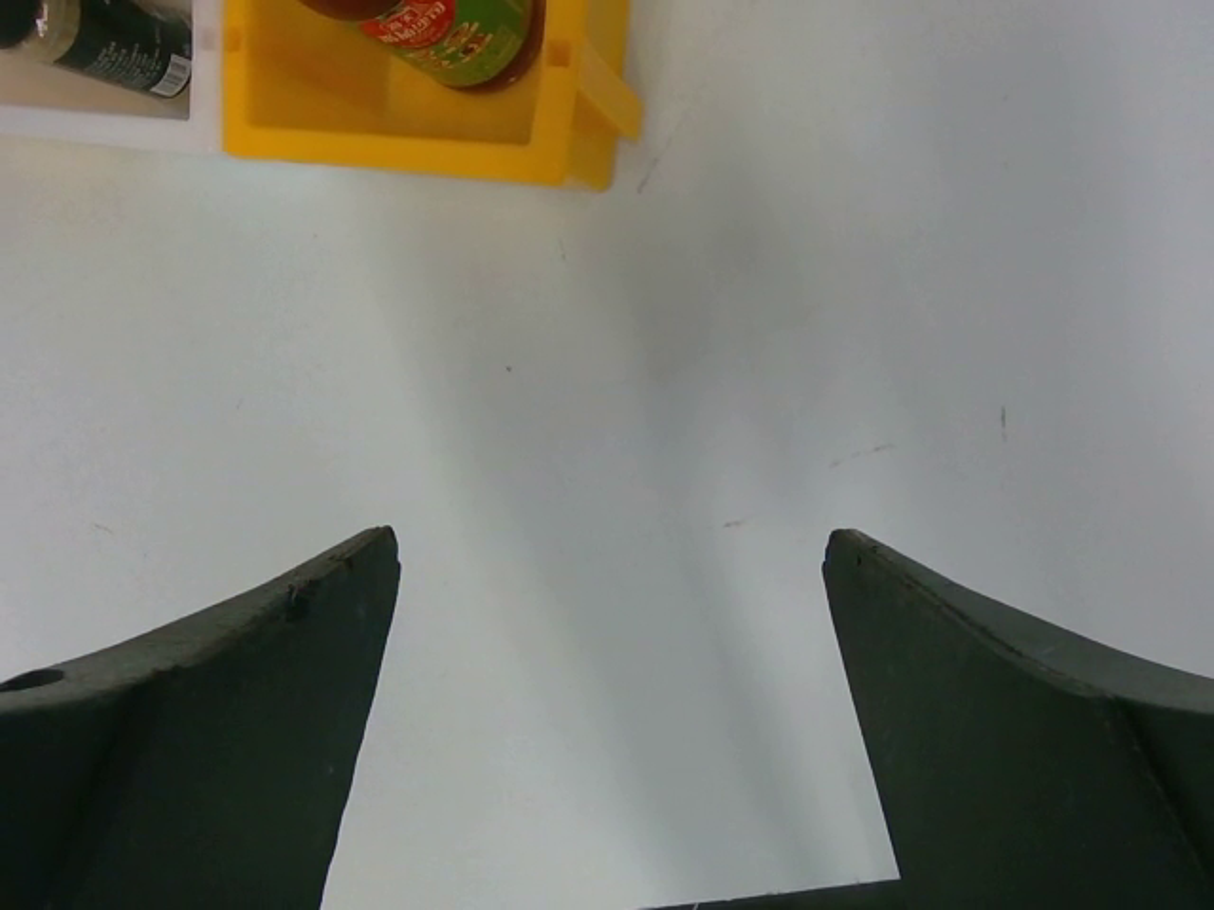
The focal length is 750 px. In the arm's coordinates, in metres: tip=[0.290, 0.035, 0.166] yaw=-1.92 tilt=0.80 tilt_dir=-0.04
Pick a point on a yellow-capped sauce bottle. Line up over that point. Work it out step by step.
Yellow-capped sauce bottle: pixel (465, 42)
Spot straight below the gripper: (728, 454)
Error right in the image ~ -0.079 m
Error up in the image ~ 0.141 m
Image right, in the arm's axes = (cos(yaw), sin(yaw)) = (cos(-1.92), sin(-1.92)) = (-0.342, -0.940)
Image up, in the arm's axes = (-sin(yaw), cos(yaw)) = (0.940, -0.342)
Move = error right * image right + error up * image up = -0.079 * (-0.342, -0.940) + 0.141 * (0.940, -0.342) = (0.160, 0.026) m
Goal = tip + move = (0.290, 0.035) + (0.160, 0.026) = (0.450, 0.061) m
Length of the move = sqrt(0.160**2 + 0.026**2) = 0.162 m
Lined up before the move (within 0.02 m)? 0.162 >= 0.02, so no
